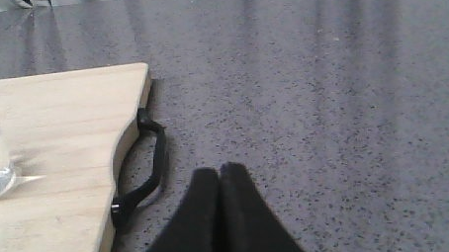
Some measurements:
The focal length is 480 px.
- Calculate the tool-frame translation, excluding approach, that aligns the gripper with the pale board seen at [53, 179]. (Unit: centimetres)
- left 9.3 centimetres / down 8.1 centimetres
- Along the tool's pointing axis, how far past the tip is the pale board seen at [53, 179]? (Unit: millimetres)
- 134 millimetres
